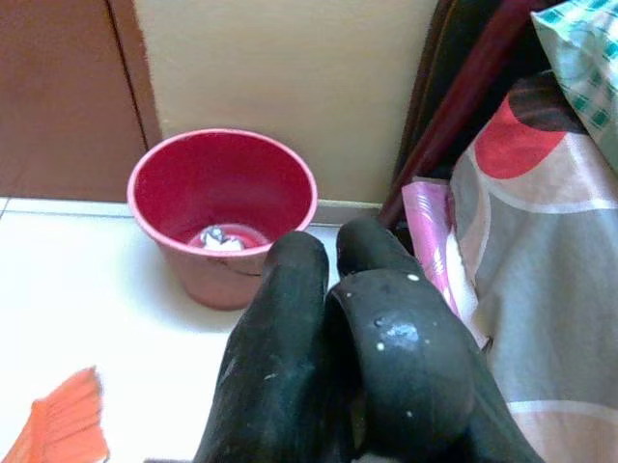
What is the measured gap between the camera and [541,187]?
0.42m

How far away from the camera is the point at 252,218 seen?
83.0 centimetres

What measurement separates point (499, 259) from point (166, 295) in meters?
0.61

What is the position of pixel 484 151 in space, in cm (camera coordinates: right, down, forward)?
(22.3, -9.5, 50.3)

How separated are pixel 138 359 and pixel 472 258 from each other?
0.60 meters

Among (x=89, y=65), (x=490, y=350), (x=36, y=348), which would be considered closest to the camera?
(x=490, y=350)

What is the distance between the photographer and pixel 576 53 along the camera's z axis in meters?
0.39

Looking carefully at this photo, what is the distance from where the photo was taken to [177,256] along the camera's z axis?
0.59 m

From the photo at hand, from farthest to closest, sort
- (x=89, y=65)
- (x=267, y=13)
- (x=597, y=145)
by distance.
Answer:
(x=89, y=65), (x=267, y=13), (x=597, y=145)

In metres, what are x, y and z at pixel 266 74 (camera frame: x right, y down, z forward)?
(-0.069, -0.239, 0.618)

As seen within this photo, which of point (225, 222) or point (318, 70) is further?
point (225, 222)

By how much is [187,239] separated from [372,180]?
406mm

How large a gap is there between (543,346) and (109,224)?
2.700 ft

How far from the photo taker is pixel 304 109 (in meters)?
0.67

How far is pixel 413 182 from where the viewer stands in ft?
1.97

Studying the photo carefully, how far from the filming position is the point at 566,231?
1.273 feet

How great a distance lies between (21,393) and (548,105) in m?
0.89

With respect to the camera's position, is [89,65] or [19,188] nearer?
[89,65]

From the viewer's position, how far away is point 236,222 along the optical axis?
84.6 cm

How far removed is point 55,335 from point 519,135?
0.82m

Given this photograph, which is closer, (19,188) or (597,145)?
(597,145)

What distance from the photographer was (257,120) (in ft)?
2.28

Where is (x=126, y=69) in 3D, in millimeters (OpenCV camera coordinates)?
(-293, -247, 617)
